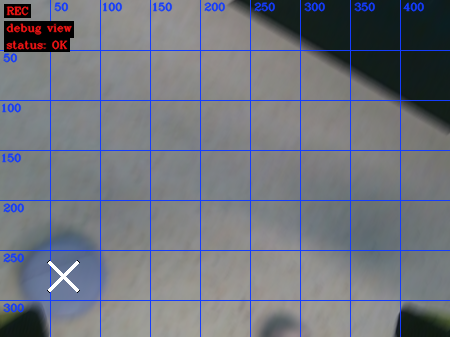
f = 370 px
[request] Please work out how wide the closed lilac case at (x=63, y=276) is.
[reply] About 5 cm
